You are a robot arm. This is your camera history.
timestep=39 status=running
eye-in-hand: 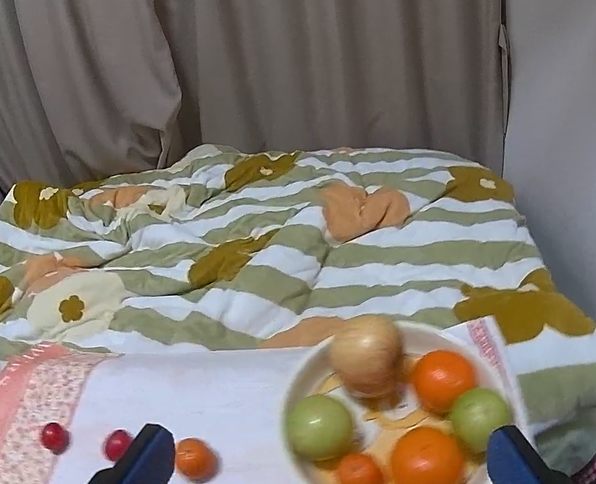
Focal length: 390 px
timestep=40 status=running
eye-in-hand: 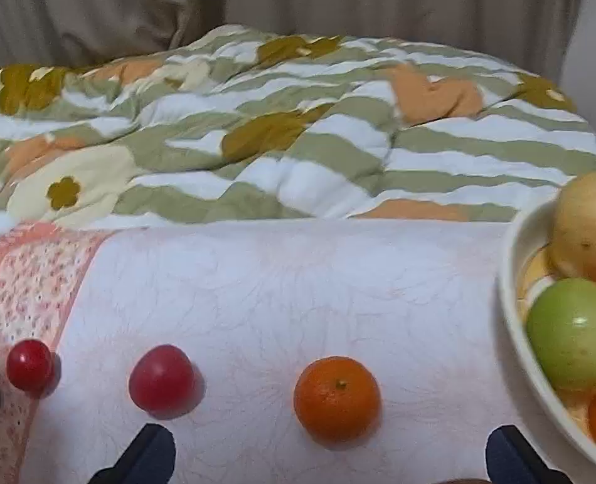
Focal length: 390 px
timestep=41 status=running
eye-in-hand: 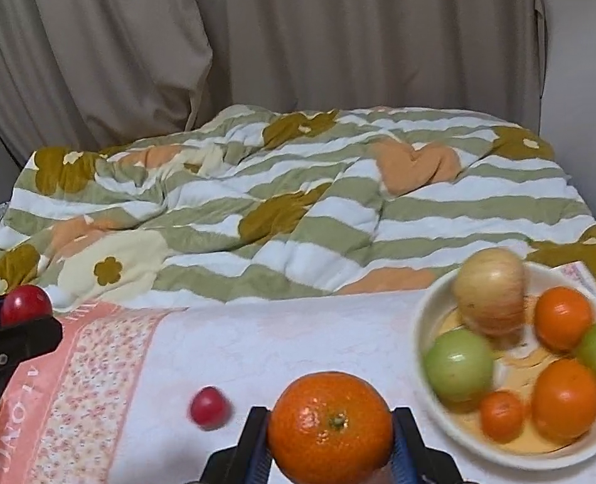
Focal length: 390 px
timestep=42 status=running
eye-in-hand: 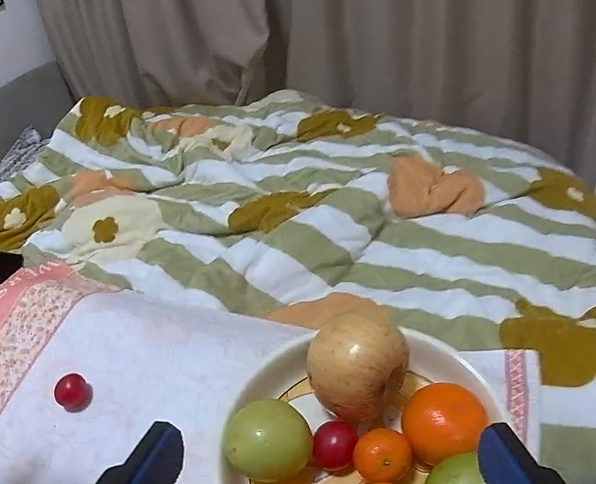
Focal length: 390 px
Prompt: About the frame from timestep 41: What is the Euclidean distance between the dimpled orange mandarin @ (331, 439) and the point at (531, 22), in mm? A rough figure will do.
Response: 1378 mm

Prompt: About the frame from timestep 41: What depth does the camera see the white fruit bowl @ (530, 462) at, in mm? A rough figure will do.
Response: 185 mm

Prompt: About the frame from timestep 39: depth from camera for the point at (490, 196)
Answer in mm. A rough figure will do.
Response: 938 mm

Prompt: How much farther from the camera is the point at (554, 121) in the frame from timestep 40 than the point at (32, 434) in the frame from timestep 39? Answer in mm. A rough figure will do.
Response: 337 mm

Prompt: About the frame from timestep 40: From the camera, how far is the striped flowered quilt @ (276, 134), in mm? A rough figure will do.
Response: 622 mm

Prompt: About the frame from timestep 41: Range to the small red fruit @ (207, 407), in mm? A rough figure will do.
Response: 279 mm

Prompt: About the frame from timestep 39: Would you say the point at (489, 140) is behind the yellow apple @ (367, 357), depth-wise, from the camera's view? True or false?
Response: True

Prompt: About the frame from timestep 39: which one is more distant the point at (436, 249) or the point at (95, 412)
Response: The point at (436, 249)

